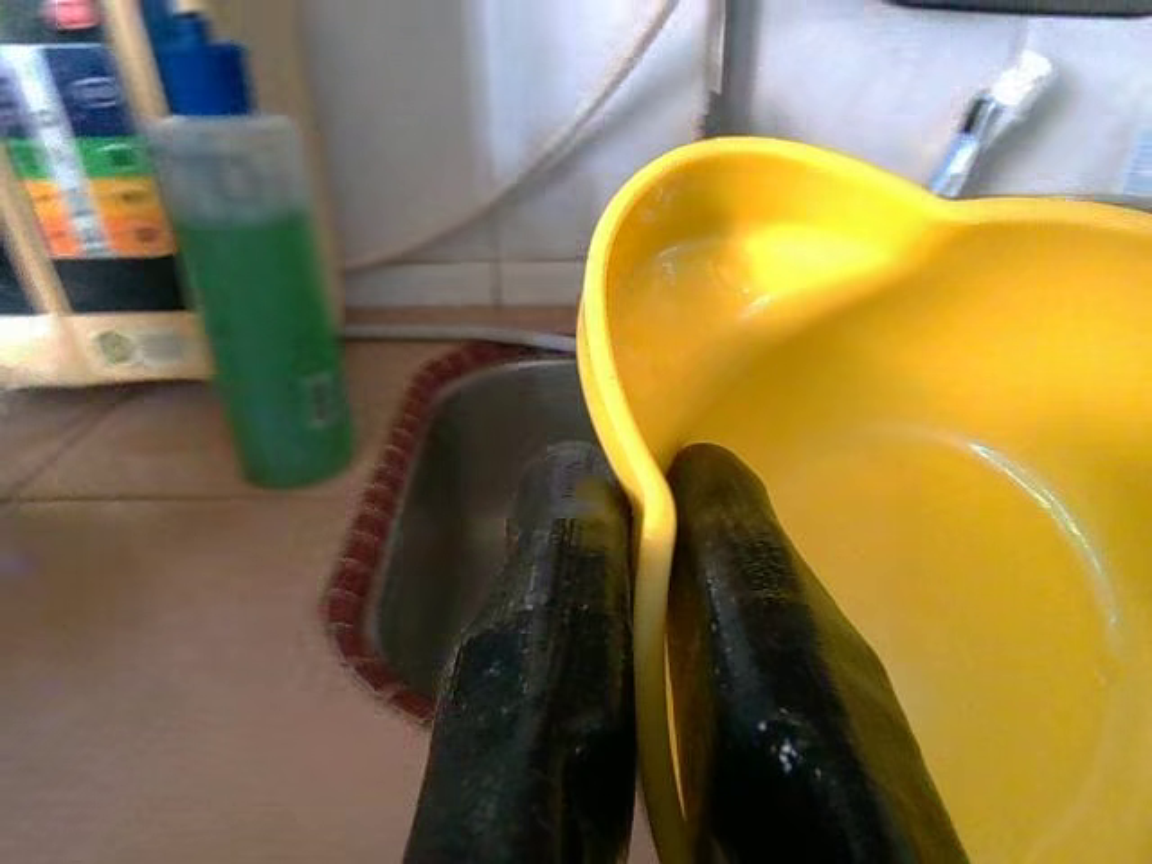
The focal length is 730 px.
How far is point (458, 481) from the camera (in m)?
0.484
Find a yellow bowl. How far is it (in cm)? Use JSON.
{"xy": [926, 368], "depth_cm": 13.1}
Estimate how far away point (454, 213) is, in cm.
54.4
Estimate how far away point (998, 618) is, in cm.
12.9
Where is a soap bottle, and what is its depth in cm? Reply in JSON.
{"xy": [229, 162], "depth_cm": 29.2}
